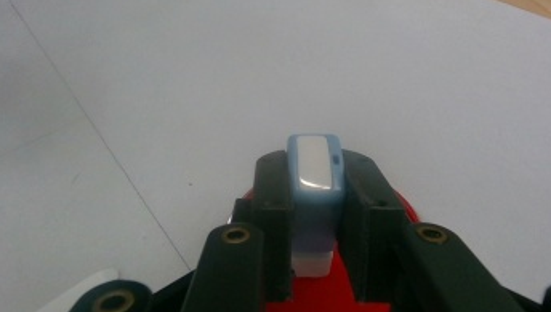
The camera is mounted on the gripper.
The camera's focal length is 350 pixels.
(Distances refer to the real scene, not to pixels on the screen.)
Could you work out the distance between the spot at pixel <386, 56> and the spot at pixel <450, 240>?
Somewhere around 18.2 cm.
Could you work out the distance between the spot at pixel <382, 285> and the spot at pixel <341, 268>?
Somewhere around 3.2 cm.
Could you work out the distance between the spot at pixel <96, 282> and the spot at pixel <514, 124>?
Somewhere around 21.3 cm.
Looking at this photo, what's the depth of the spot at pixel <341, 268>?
Around 10.8 cm.
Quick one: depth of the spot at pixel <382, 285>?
It's about 7.6 cm away.
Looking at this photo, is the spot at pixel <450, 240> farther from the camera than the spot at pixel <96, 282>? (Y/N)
N
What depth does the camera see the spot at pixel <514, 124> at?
Its depth is about 18.2 cm.
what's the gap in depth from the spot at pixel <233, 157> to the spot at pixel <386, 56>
4.9 cm more distance.
